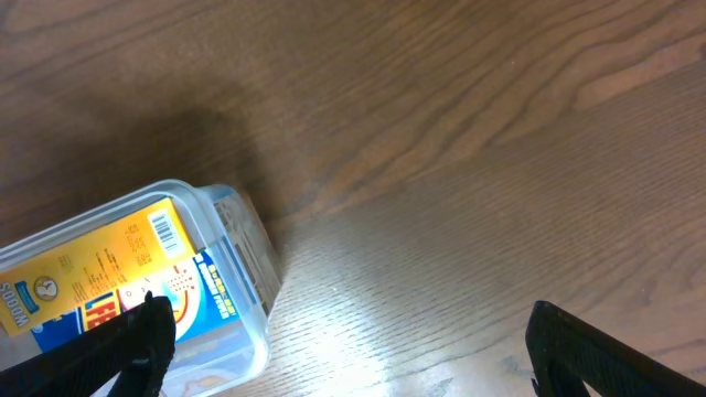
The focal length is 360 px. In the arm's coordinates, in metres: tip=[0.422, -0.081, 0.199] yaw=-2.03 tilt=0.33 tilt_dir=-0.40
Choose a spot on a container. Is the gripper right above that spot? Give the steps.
Container: at (222, 357)
Where the gripper would land: (355, 213)
Offset right in the picture ≈ -0.094 m
Offset up in the picture ≈ -0.097 m
Picture right, in the arm's axes = (cos(yaw), sin(yaw)) = (cos(-2.03), sin(-2.03)) = (-0.443, -0.896)
Picture up, in the arm's axes = (-sin(yaw), cos(yaw)) = (0.896, -0.443)
Move = offset right × picture right + offset up × picture up = -0.094 × (-0.443, -0.896) + (-0.097) × (0.896, -0.443) = (-0.045, 0.127) m
Target = tip + move = (0.422, -0.081) + (-0.045, 0.127) = (0.377, 0.046) m
Distance to move = √((-0.045)² + 0.127²) = 0.135 m
Lined up (within 0.02 m)? 0.135 ≥ 0.02, so no
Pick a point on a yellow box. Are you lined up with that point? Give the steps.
Yellow box: at (138, 244)
Where the gripper would land: (355, 213)
Offset right in the picture ≈ -0.132 m
Offset up in the picture ≈ -0.007 m
Picture right, in the arm's axes = (cos(yaw), sin(yaw)) = (cos(-2.03), sin(-2.03)) = (-0.443, -0.896)
Picture up, in the arm's axes = (-sin(yaw), cos(yaw)) = (0.896, -0.443)
Move = offset right × picture right + offset up × picture up = -0.132 × (-0.443, -0.896) + (-0.007) × (0.896, -0.443) = (0.052, 0.121) m
Target = tip + move = (0.422, -0.081) + (0.052, 0.121) = (0.474, 0.040) m
Distance to move = √(0.052² + 0.121²) = 0.132 m
Lined up (within 0.02 m)? 0.132 ≥ 0.02, so no
